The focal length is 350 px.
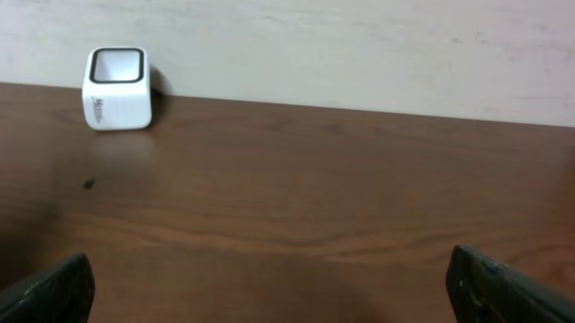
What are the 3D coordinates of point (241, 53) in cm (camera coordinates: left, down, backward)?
(7.4, -17.2, -55.6)

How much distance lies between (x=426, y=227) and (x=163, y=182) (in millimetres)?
287

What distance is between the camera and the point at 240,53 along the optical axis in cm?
55.6

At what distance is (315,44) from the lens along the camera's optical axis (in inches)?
21.64

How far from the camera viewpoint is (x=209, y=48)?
1.809 ft

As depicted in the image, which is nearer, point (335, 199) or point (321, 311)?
point (321, 311)

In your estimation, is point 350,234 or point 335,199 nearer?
point 350,234

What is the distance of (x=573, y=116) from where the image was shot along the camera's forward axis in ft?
2.033

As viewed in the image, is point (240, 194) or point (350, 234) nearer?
point (350, 234)

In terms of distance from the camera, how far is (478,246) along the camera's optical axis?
36.0 centimetres

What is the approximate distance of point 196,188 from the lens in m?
0.388

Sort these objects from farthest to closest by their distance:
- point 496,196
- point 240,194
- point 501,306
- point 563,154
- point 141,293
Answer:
point 563,154 → point 496,196 → point 240,194 → point 141,293 → point 501,306

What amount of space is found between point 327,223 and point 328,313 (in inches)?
4.06

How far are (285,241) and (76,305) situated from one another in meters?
0.258

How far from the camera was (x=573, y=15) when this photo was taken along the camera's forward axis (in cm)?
53.3

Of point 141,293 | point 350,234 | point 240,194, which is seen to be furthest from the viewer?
point 240,194

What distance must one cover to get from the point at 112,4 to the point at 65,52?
121mm

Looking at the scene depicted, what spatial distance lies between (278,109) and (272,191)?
0.222 meters

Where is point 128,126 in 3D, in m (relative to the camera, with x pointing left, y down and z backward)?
(0.219, -0.048, -0.471)

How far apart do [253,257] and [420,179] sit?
24.4 centimetres

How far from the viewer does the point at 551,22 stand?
0.538 metres

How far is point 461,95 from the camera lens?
597 mm

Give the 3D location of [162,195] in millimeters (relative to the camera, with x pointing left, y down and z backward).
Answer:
(135, 36, -373)
